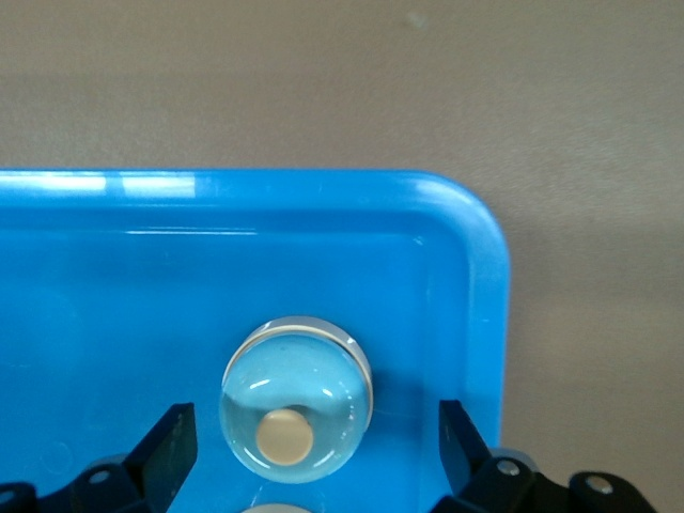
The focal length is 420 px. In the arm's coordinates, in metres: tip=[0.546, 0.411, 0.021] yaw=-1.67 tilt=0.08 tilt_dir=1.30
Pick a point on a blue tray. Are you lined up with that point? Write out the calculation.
Blue tray: pixel (139, 275)
Going straight down, the gripper lands at: (317, 408)
Gap right in the picture ~ -0.080 m
Gap up in the picture ~ 0.051 m
Picture right, in the arm's axes = (cos(yaw), sin(yaw)) = (cos(-1.67), sin(-1.67)) = (-0.099, -0.995)
Picture up, in the arm's axes = (-sin(yaw), cos(yaw)) = (0.995, -0.099)
Move = gap right * picture right + gap up * picture up = -0.080 * (-0.099, -0.995) + 0.051 * (0.995, -0.099) = (0.059, 0.075) m
New position = tip + move = (0.546, 0.411) + (0.059, 0.075) = (0.605, 0.486) m
Distance to move = sqrt(0.059**2 + 0.075**2) = 0.095 m
Lined up (within 0.02 m)? 0.095 >= 0.02, so no
